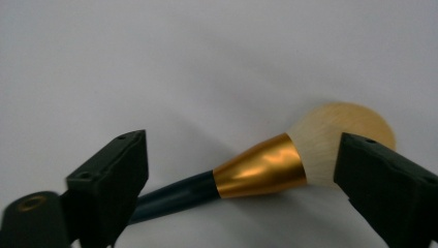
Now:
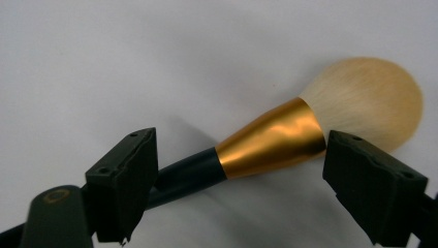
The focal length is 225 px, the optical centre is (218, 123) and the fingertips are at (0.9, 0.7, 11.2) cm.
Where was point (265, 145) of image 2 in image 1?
[254, 170]
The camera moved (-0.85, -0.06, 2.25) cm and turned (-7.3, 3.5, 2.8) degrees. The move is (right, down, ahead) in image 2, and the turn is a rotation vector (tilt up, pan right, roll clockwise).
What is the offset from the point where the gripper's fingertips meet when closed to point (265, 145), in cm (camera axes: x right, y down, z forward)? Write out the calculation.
Match in image 1: (254, 170)
Lens distortion: small
Without the rotation = (254, 170) rotated by (7.3, -3.5, -2.8) degrees = (241, 139)
Parallax in x = 241 - 265 = -24 px
Pixels from centre = 241 - 218 = 23 px
Depth = (focal length · move right - pixels from centre · move ahead) / parallax = (225 · (-0.85) - 23 · 2.25) / (-24) = (-191.25 - 51.75) / (-24) = -243 / (-24) = 10.1 cm
Right of the camera = (x - centre x) · depth / focal length = (265 - 218) · 10.1 / 225 = 2.1 cm
Down from the camera = (y - centre y) · depth / focal length = (145 - 123) · 10.1 / 225 = 1.0 cm
Offset = (right, down, depth) - fingertips = (2.1, 1.0, 10.1) - (0.9, 0.7, 11.2) = (1.2, 0.3, -1.1) cm
Between the fingers? yes
